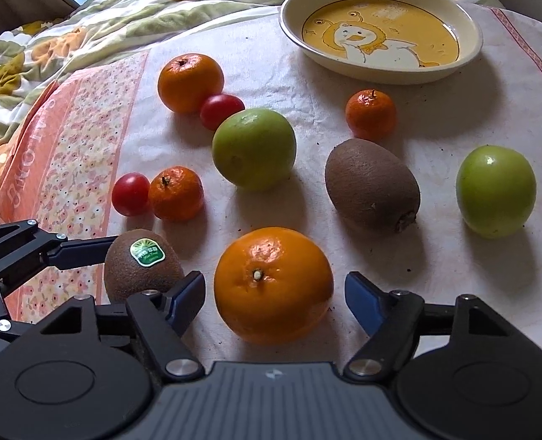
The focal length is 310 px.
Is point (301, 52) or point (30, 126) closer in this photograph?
point (301, 52)

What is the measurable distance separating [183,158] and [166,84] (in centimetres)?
6.4

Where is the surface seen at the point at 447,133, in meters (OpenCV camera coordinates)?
(0.132, -0.063, 0.200)

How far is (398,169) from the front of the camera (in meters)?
0.160

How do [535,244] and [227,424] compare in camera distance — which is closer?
[227,424]

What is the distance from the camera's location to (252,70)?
0.864 ft

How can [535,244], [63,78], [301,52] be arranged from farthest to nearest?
[63,78] > [301,52] > [535,244]

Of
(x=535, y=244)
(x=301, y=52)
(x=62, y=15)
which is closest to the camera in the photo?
(x=535, y=244)

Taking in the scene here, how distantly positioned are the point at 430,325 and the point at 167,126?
0.248 metres

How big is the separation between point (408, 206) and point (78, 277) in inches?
9.31

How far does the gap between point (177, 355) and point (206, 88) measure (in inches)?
8.53

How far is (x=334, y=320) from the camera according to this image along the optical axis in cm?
16.5

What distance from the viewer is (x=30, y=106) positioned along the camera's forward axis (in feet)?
2.247

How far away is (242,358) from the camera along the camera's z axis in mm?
165

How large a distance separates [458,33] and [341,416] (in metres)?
0.331

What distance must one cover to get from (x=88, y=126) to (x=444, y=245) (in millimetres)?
340

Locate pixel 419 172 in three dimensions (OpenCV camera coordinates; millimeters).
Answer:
(101, -32, 192)

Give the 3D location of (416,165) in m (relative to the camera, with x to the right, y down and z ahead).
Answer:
(0.100, -0.037, 0.195)

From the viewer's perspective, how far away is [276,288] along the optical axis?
133 millimetres

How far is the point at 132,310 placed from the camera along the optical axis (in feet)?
0.268

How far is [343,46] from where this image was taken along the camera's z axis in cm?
24.9

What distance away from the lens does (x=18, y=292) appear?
0.213 metres

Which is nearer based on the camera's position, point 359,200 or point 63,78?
point 359,200
